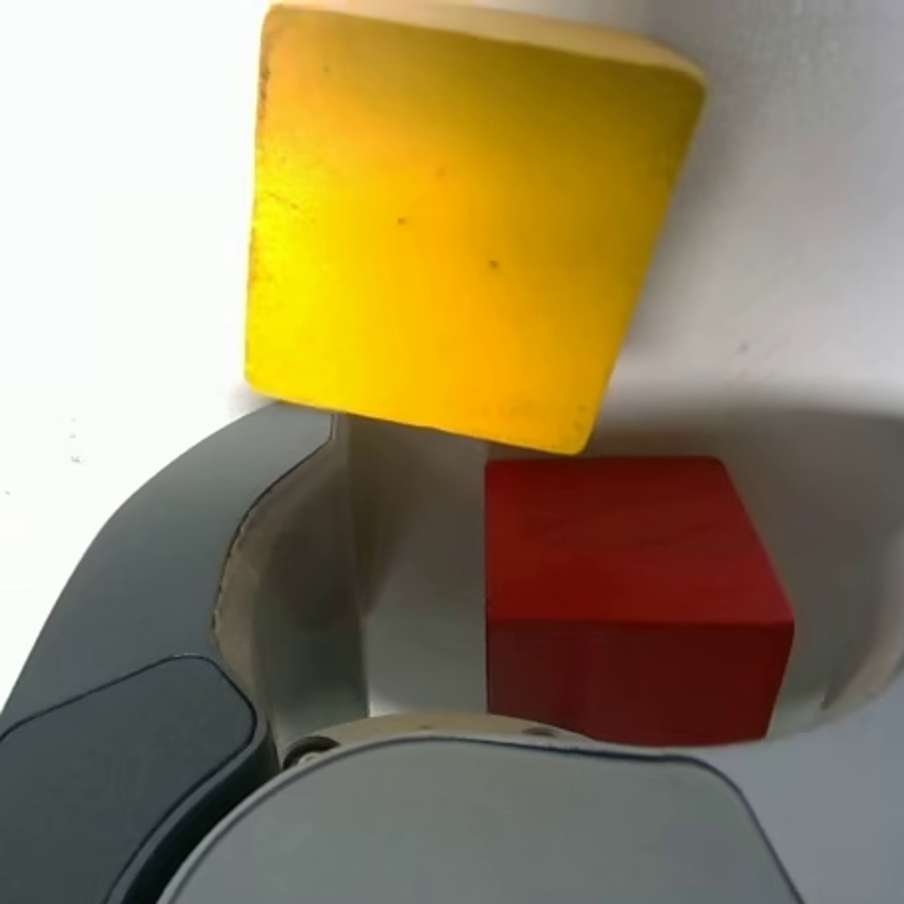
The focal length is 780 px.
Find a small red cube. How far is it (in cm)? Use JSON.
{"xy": [634, 594], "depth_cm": 10.6}
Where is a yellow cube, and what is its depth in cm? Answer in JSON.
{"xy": [454, 220], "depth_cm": 7.7}
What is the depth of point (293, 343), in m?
0.09
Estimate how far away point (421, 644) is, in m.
0.17
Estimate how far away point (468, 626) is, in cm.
16.2
